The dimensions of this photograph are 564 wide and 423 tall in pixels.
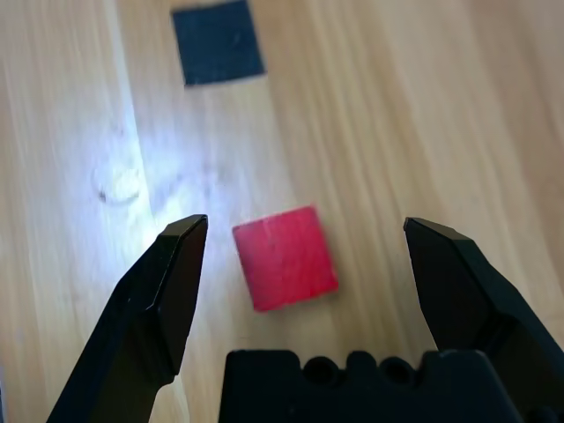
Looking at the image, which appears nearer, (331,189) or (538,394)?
(538,394)

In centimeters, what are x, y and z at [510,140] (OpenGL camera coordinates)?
(14.0, 4.3, -20.7)

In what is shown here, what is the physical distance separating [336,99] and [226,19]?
85 millimetres

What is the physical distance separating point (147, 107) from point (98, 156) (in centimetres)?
4.0

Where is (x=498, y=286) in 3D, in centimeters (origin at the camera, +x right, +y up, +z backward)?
(5.4, -1.8, -8.5)

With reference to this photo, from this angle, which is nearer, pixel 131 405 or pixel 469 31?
pixel 131 405

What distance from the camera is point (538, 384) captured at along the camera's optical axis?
0.07 meters

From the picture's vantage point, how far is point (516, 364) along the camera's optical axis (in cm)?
7.5

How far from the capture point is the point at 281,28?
8.52 inches

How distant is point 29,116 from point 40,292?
100 mm

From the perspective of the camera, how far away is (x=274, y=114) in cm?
20.6

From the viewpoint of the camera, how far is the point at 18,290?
0.592 feet

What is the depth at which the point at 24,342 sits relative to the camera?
0.577ft

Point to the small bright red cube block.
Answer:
[285,258]

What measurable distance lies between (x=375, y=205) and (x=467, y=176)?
0.191 ft

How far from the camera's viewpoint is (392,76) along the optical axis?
0.21 meters

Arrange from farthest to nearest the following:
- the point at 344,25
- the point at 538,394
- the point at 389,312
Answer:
the point at 344,25 > the point at 389,312 > the point at 538,394

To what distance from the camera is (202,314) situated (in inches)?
7.21
